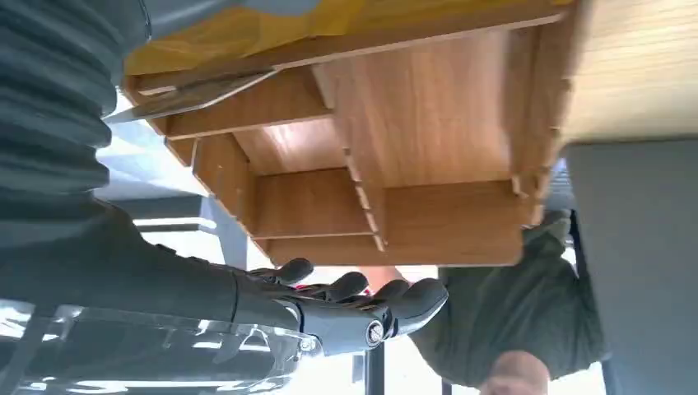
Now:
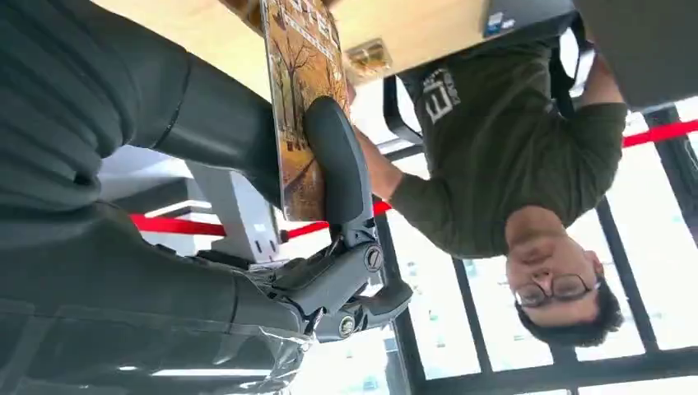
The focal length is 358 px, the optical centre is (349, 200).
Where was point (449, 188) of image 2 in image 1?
[451, 315]
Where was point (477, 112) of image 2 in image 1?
hidden
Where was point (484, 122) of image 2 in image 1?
hidden
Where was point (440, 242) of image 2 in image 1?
[433, 362]
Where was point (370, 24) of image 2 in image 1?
hidden
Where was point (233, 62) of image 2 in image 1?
hidden
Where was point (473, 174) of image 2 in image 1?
[476, 304]
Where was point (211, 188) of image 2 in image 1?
[226, 235]
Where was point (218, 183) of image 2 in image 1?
[233, 232]
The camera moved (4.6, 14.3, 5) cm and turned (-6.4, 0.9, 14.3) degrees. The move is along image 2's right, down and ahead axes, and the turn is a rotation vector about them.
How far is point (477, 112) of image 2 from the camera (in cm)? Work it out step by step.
Same point in image 1: hidden, so can't triangulate
Estimated depth ≈ 90.1 cm
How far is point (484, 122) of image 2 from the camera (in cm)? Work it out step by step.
Same point in image 1: hidden, so can't triangulate
Estimated depth ≈ 88.1 cm
